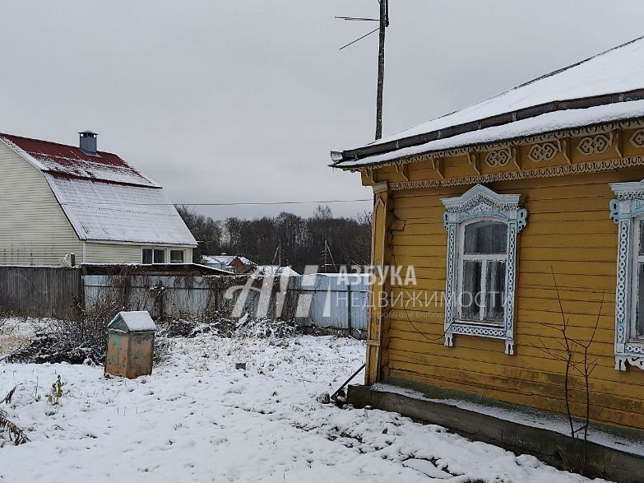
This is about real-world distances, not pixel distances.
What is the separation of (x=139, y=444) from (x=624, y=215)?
5.62 m

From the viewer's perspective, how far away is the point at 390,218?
8.58 m

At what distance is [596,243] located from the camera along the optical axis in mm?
6244

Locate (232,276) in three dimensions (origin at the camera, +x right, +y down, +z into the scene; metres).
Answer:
(-2.34, 0.93, 17.11)

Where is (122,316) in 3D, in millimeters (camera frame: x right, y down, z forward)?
(-3215, 1224, 10609)

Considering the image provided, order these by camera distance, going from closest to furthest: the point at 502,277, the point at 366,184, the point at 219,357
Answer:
the point at 502,277
the point at 366,184
the point at 219,357

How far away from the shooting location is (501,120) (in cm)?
650

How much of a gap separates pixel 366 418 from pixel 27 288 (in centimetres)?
1419

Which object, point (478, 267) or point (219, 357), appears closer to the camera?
point (478, 267)

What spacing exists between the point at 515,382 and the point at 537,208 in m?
1.91

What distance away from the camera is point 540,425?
20.6 feet

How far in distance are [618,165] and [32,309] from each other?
17.0 meters

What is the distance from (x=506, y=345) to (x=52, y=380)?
6768 millimetres

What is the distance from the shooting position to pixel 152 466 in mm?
6438

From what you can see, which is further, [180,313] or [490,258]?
[180,313]

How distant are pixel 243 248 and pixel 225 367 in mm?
54035

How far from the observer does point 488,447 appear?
6648 millimetres

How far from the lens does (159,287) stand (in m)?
16.7

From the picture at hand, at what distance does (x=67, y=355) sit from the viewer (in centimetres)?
1164

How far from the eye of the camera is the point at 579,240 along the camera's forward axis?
21.0 ft

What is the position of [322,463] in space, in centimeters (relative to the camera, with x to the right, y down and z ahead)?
(0, 230, 654)

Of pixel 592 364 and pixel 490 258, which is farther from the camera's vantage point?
pixel 490 258

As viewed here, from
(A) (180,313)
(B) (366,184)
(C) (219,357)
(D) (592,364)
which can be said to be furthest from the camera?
(A) (180,313)
